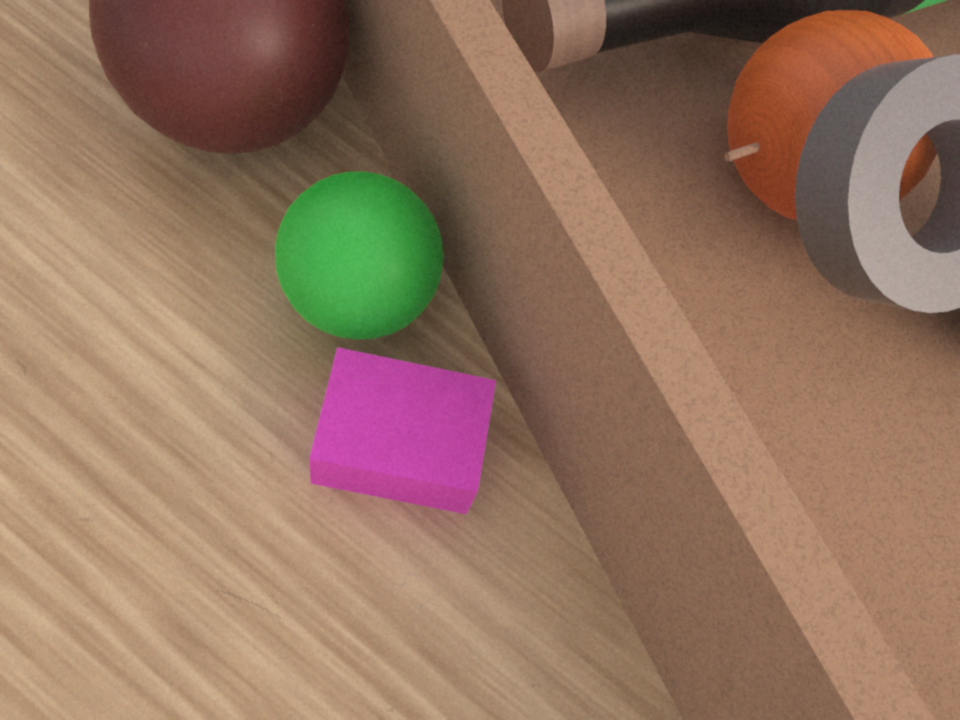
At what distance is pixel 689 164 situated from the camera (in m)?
0.293

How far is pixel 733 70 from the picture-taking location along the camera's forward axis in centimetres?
31.3

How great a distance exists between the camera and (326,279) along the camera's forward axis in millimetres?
222

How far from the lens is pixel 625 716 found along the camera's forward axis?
224 millimetres

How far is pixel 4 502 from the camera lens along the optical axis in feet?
0.732

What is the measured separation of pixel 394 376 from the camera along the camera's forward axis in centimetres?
23.0

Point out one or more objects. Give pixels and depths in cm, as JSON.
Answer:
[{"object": "ball", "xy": [359, 255], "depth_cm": 22.0}]

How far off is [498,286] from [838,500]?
0.109 meters

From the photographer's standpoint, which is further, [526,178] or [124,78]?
[124,78]

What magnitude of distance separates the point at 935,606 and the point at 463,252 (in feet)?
0.505

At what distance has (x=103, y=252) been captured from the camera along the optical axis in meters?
0.254

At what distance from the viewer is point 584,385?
0.208m

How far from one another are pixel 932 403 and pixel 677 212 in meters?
0.092

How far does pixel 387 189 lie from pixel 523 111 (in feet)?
0.144

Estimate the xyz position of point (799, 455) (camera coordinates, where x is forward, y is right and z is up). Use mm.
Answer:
(256, 87, -26)

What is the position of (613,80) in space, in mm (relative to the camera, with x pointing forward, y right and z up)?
(303, 43, 90)

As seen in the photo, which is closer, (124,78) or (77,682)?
(77,682)
